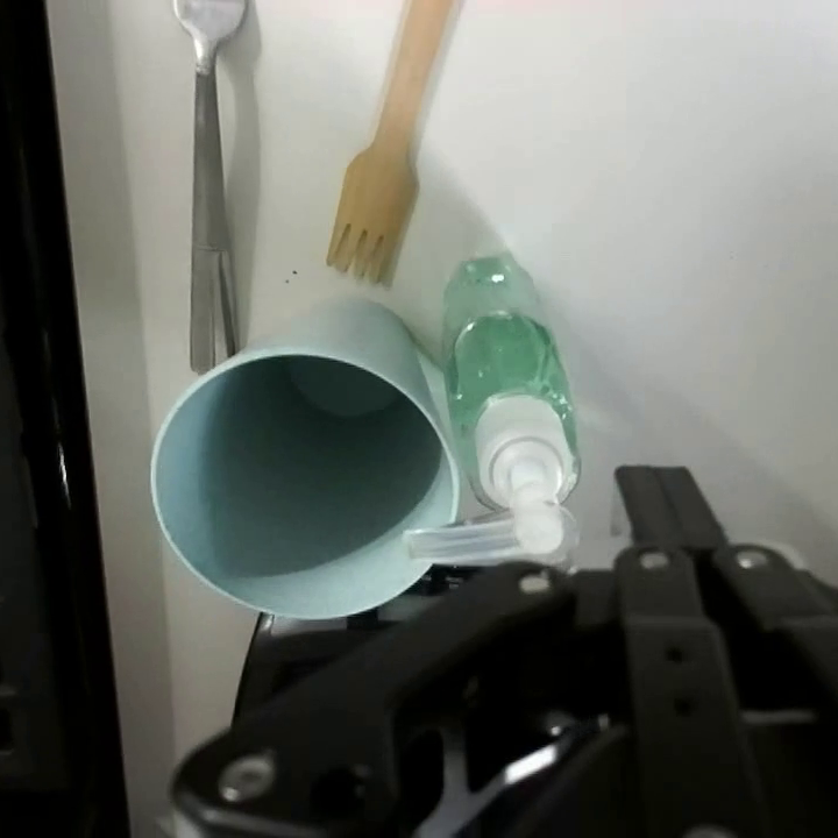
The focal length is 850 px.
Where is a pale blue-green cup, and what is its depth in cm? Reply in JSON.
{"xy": [302, 467], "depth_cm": 33.7}
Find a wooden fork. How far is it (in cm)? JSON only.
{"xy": [380, 187], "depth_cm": 34.2}
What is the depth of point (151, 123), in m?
0.33
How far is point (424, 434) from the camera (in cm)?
34.0
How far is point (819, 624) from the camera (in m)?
0.10
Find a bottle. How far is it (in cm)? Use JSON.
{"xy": [503, 368], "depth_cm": 24.1}
